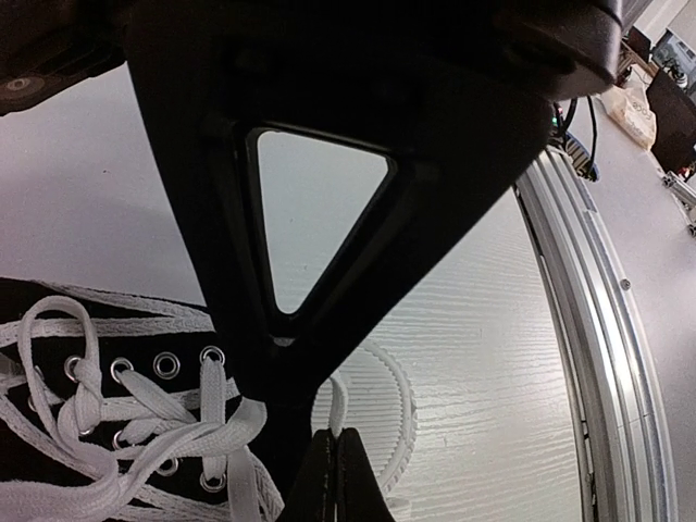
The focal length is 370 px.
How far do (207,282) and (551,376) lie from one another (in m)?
0.238

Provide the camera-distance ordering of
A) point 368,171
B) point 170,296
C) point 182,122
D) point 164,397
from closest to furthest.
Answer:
point 182,122 < point 164,397 < point 170,296 < point 368,171

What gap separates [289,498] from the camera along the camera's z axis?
6.1 cm

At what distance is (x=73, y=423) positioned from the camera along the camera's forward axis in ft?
0.256

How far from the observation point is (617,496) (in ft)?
0.566

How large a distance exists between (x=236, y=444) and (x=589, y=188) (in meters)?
0.434

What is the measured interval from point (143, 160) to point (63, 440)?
16.9 centimetres

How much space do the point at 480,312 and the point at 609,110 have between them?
2.219ft

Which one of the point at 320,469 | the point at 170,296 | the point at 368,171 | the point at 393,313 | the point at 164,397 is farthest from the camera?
the point at 368,171

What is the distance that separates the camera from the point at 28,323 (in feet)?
0.258

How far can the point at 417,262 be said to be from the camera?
0.206 feet

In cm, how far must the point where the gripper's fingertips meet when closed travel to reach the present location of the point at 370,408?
3.8

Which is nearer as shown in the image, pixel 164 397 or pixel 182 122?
pixel 182 122

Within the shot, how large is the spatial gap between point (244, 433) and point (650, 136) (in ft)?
2.873

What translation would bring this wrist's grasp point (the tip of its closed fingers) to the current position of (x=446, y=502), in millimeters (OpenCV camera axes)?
(55, 73, 60)

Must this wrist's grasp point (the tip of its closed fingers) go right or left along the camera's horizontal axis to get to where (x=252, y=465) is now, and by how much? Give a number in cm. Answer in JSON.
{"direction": "left", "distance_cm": 2.7}

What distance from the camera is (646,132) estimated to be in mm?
555

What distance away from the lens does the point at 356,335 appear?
0.236 ft

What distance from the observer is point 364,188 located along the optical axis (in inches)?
9.56

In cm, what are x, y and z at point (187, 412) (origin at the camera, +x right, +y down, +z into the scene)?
(-4.7, 5.0, 10.3)

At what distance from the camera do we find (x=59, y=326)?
8.5 cm

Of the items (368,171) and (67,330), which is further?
(368,171)

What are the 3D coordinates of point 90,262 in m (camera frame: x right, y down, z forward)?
(-0.124, 0.004, 0.158)

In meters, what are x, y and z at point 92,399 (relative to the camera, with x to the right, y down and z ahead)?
(-0.067, 0.040, 0.081)

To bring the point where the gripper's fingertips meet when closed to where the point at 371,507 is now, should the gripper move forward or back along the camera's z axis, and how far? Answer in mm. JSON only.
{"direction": "back", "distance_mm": 35}

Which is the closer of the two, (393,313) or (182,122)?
(182,122)

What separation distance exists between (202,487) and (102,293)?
7.0cm
